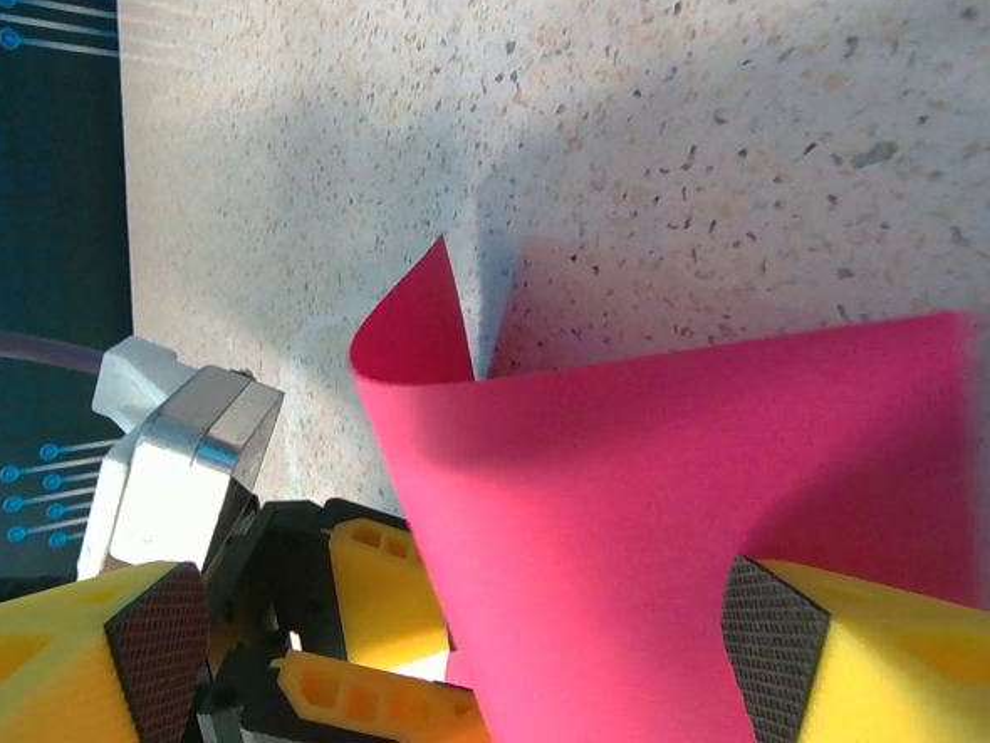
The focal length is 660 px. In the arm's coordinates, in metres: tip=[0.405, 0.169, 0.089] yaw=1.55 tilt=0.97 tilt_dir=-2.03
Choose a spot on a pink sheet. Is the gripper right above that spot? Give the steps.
Pink sheet: pixel (584, 503)
Where the gripper would land: (607, 539)
Gap right in the picture ≈ -0.003 m
Gap up in the picture ≈ 0.006 m
Picture right, in the arm's axes = (cos(yaw), sin(yaw)) = (cos(1.55), sin(1.55)) = (0.021, 1.000)
Picture up, in the arm's axes = (-sin(yaw), cos(yaw)) = (-1.000, 0.021)
Move = gap right × picture right + gap up × picture up = -0.003 × (0.021, 1.000) + 0.006 × (-1.000, 0.021) = (-0.006, -0.003) m
Target = tip + move = (0.405, 0.169) + (-0.006, -0.003) = (0.399, 0.166) m
Distance to move = √((-0.006)² + (-0.003)²) = 0.007 m
Lined up (within 0.02 m)? 0.007 < 0.02, so yes
